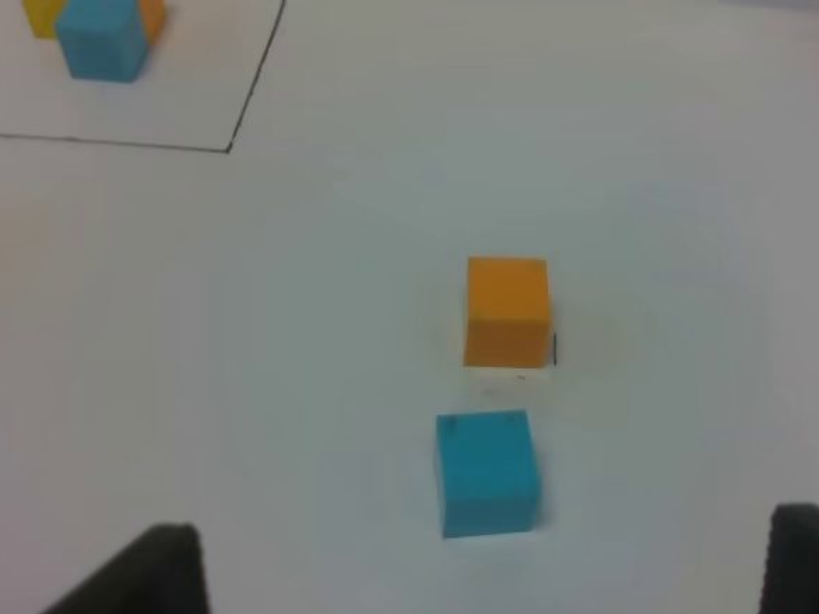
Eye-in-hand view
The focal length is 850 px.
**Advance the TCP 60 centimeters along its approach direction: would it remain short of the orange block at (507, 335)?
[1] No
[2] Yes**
1

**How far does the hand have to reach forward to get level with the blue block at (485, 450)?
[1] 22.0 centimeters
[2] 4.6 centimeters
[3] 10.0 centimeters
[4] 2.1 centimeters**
1

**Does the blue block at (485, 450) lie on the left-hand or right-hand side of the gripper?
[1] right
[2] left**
1

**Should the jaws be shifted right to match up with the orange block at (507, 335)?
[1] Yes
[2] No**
1

